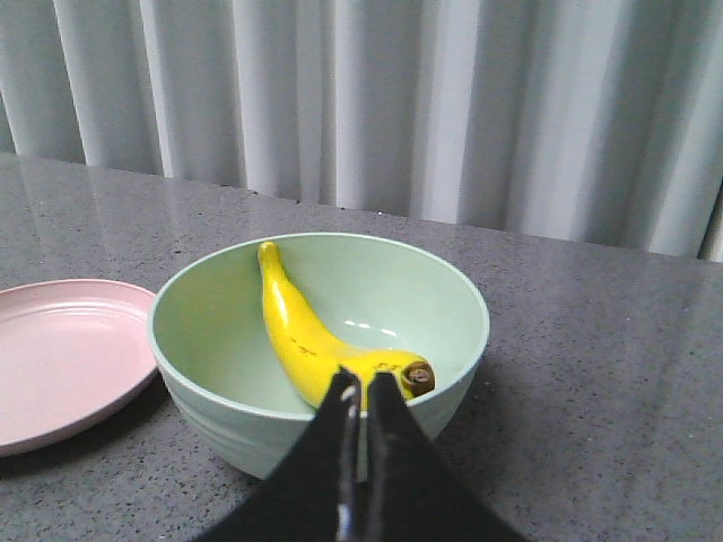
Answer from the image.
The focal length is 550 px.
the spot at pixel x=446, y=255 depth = 0.600 m
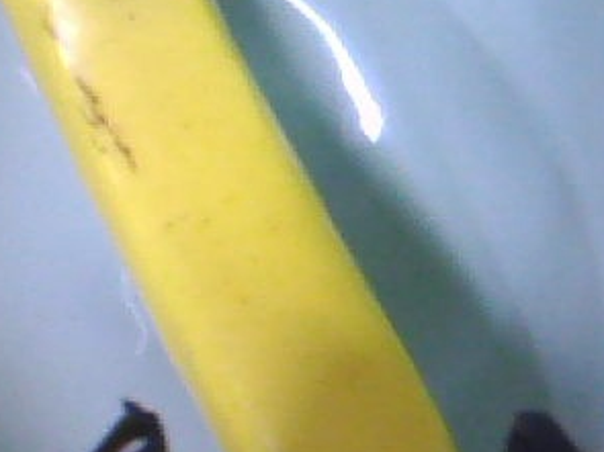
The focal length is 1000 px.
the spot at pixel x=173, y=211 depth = 0.178 m
